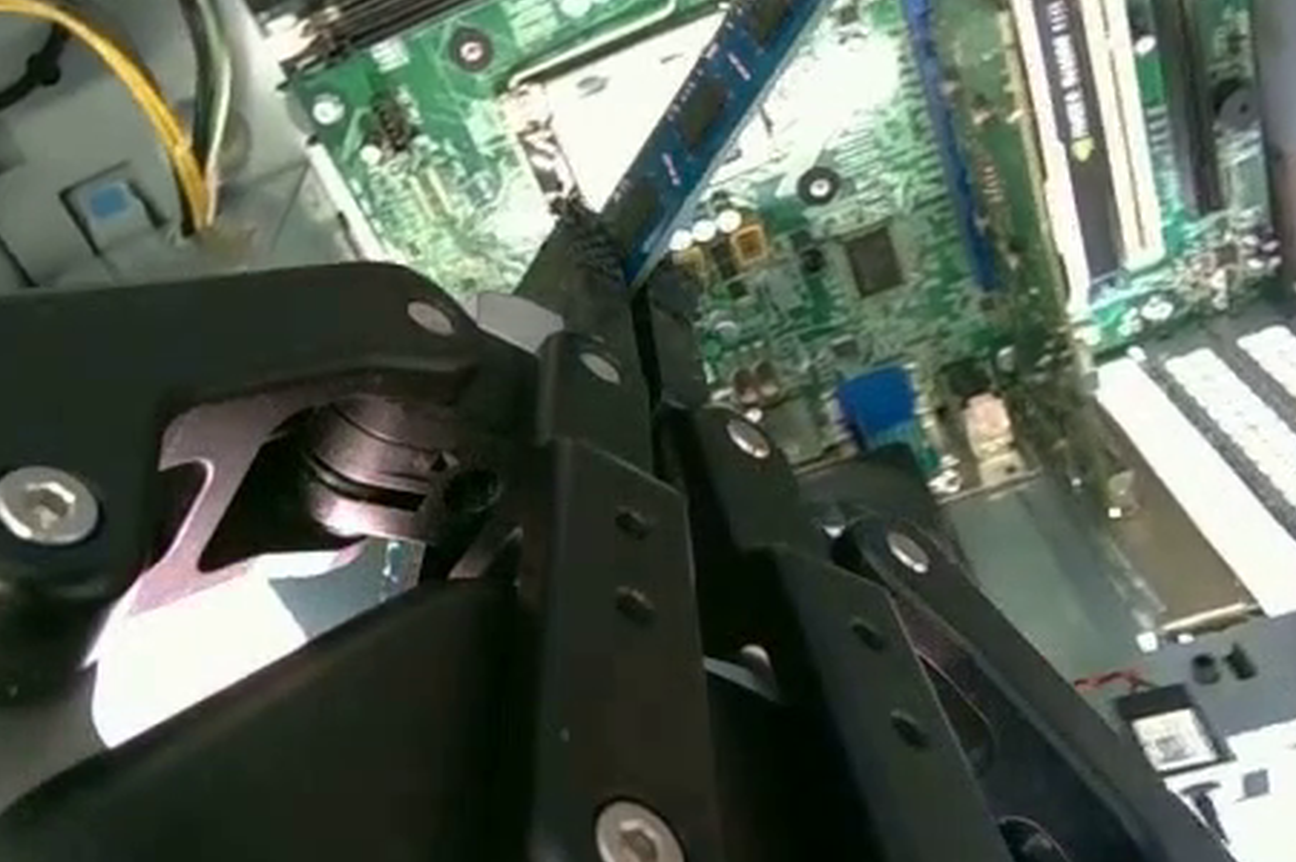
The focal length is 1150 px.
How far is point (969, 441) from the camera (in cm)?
34.1
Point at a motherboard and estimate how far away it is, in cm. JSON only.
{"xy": [992, 179], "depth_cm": 28.1}
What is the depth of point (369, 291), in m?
0.112
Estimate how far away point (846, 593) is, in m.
0.098
